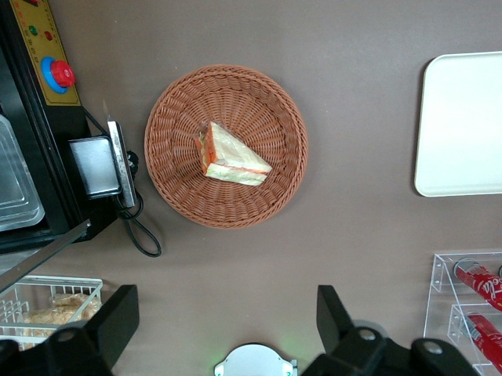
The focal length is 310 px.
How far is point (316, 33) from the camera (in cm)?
53.9
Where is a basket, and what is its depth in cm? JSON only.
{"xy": [181, 189], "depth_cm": 59.3}
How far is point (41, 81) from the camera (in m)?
0.463
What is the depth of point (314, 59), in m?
0.551
